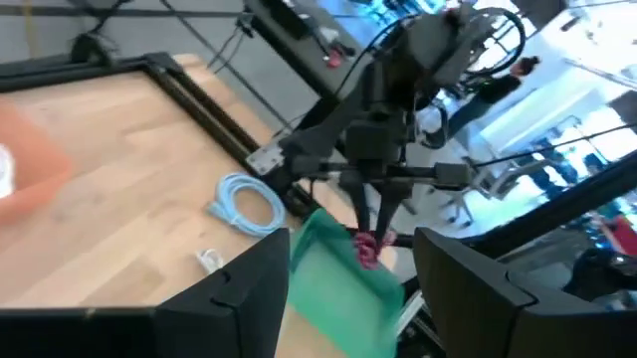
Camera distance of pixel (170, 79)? It's roughly 69 centimetres from the lens.
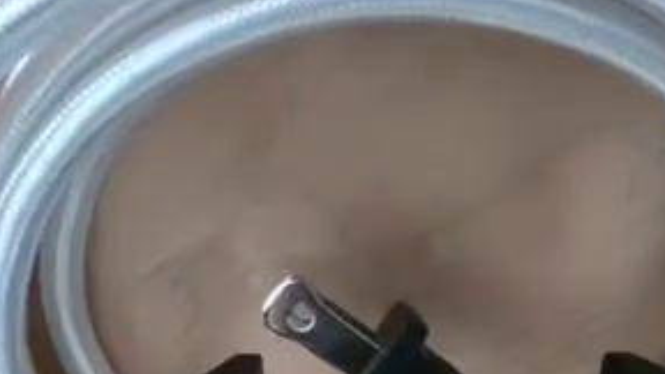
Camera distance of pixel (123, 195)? It's roughly 12 centimetres from the lens.
